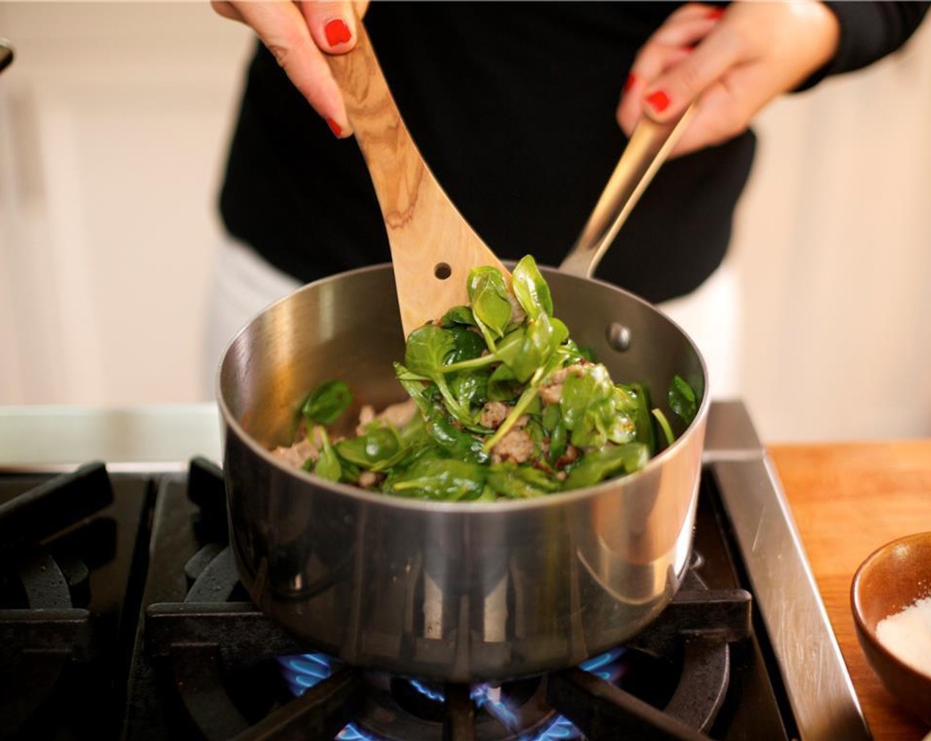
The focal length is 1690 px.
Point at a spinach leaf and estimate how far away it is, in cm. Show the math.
Location: (440, 480)
Endpoints: (385, 482), (486, 478)
Span in the image = √((486 − 385)² + (482 − 478)²) = 101 px
True span ≈ 4.4 cm
Depth = focal length × true span ÷ span in the image = 1690 × 4.4 ÷ 101 = 73.6 cm
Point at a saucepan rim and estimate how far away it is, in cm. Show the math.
Location: (461, 507)
Endpoints: (223, 421), (695, 433)
Span in the image = √((695 − 223)² + (433 − 421)²) = 472 px
True span ≈ 18.2 cm
Depth = focal length × true span ÷ span in the image = 1690 × 18.2 ÷ 472 = 65.2 cm
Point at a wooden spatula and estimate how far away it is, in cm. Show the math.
Location: (408, 196)
Endpoints: (358, 26), (449, 305)
Span in the image = √((449 − 358)² + (305 − 26)²) = 293 px
True span ≈ 14.4 cm
Depth = focal length × true span ÷ span in the image = 1690 × 14.4 ÷ 293 = 83.1 cm
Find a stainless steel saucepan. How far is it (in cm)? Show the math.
Location: (460, 548)
Endpoints: (232, 544), (702, 422)
Span in the image = √((702 − 232)² + (544 − 422)²) = 486 px
True span ≈ 19.7 cm
Depth = focal length × true span ÷ span in the image = 1690 × 19.7 ÷ 486 = 68.5 cm
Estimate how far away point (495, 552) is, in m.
0.65
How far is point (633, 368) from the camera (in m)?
0.84
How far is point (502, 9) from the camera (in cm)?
105.5
